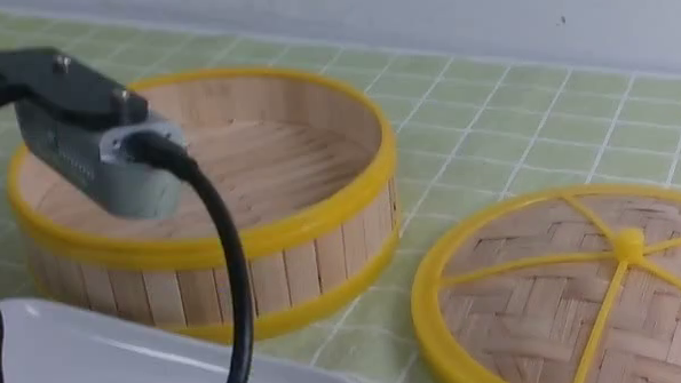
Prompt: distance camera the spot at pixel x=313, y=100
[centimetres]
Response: 67.3 centimetres.

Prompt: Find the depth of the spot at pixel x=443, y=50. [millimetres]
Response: 867 millimetres.

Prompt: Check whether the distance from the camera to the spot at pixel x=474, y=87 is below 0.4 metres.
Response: Nope.

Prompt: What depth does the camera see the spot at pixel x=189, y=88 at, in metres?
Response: 0.684 metres.

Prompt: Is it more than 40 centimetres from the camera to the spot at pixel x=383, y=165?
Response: Yep.

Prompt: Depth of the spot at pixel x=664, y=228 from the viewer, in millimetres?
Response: 552 millimetres.

